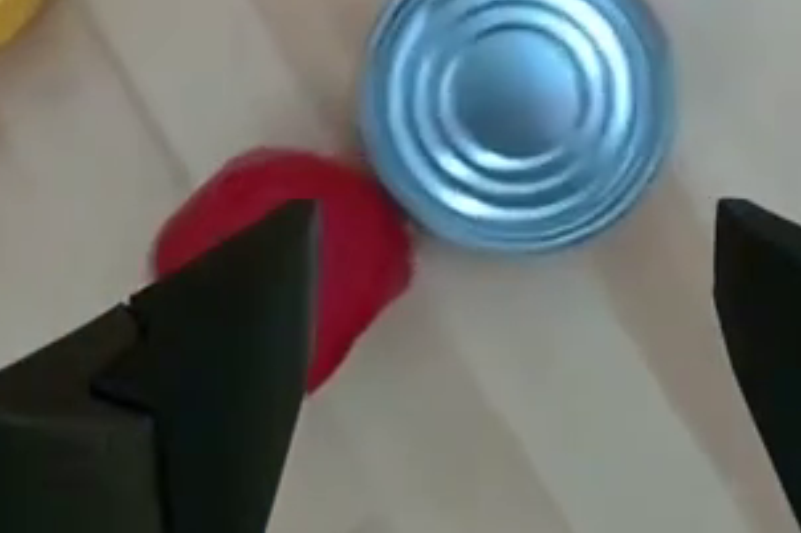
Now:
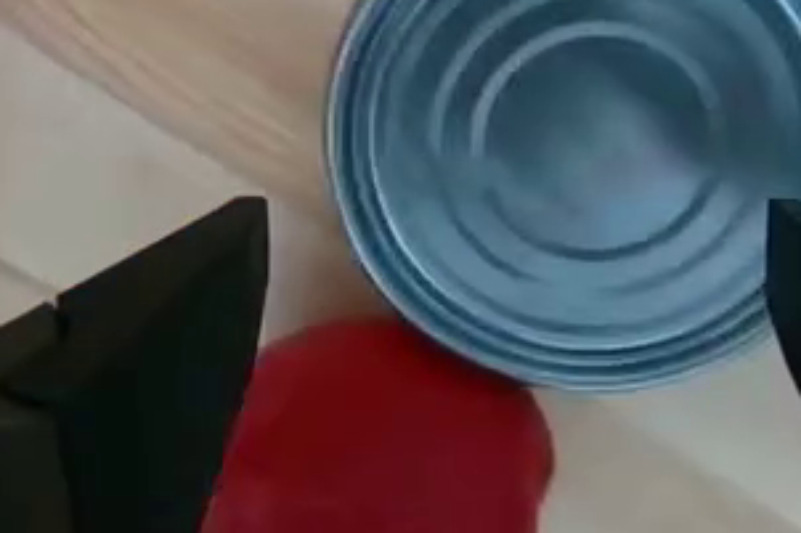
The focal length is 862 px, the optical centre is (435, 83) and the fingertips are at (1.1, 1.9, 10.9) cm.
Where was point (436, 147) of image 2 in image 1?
[422, 78]
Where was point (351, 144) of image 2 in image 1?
[376, 60]
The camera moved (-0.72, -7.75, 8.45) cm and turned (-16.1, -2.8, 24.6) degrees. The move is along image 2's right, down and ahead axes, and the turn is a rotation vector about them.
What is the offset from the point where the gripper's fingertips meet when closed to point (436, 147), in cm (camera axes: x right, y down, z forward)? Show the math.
In image 1: (422, 78)
Lens distortion: small
With the camera's turn undone = (422, 78) rotated by (16.1, 2.8, -24.6) degrees = (410, -166)
Parallax in y = -166 − 147 = -313 px
Pixels from centre = -166 − 83 = -249 px
Depth = (focal length × move down − pixels from centre × move ahead) / parallax = (862 × (-7.75) − (-249) × 8.45) / (-313) = (-6680.5 − (-2104.05)) / (-313) = -4576.45 / (-313) = 14.6 cm
Right of the camera = (x − centre x) × depth / focal length = (436 − 435) × 14.6 / 862 = 0.0 cm
Down from the camera = (y − centre y) × depth / focal length = (147 − 83) × 14.6 / 862 = 1.1 cm
From the fingertips = (right, down, depth) − fingertips = (0.0, 1.1, 14.6) − (1.1, 1.9, 10.9) = (-1.1, -0.8, 3.7) cm
Would the fingertips close on that exact spot? no
